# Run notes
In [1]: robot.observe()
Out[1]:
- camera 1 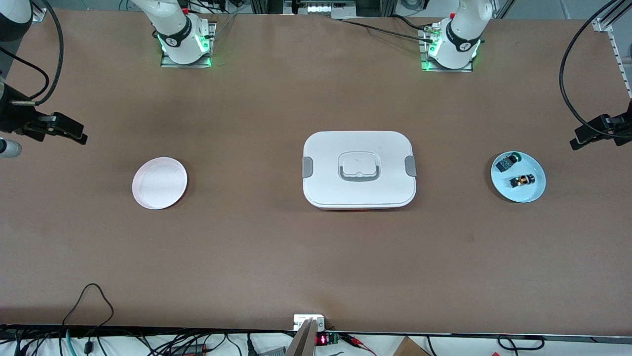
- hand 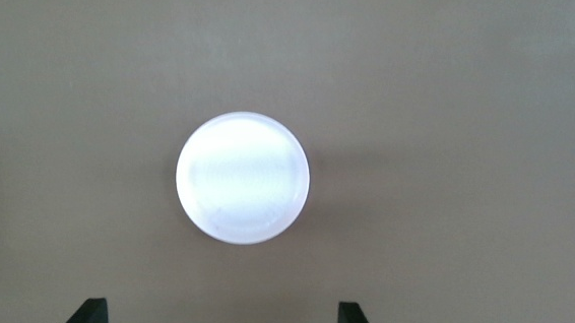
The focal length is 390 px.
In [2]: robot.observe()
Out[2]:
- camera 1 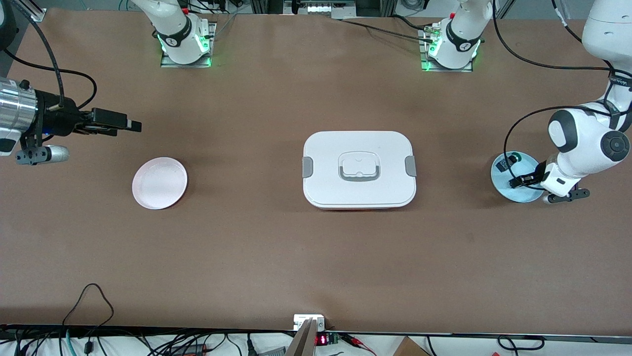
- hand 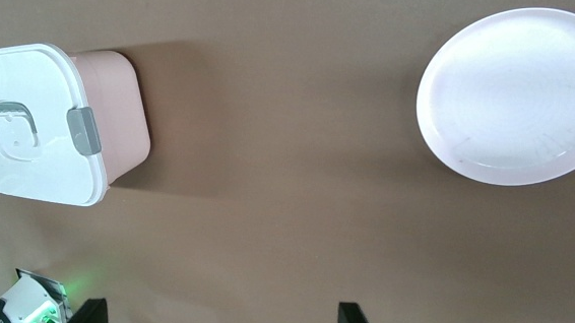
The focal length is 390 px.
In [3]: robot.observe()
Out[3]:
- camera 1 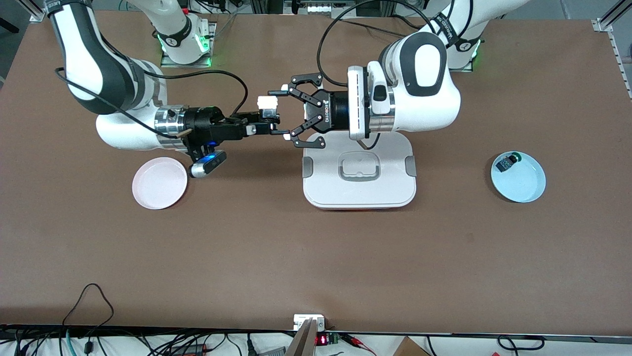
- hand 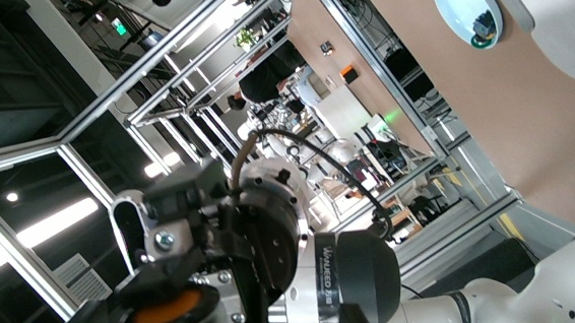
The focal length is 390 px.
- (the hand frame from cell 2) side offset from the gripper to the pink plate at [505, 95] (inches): 11.1 right
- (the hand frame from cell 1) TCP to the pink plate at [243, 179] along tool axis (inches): 15.4
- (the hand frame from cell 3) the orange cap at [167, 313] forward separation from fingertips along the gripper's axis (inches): 0.8
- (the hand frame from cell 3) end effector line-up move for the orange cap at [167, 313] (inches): 1.2 left, 0.4 down
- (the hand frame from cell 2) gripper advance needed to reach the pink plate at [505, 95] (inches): 10.3
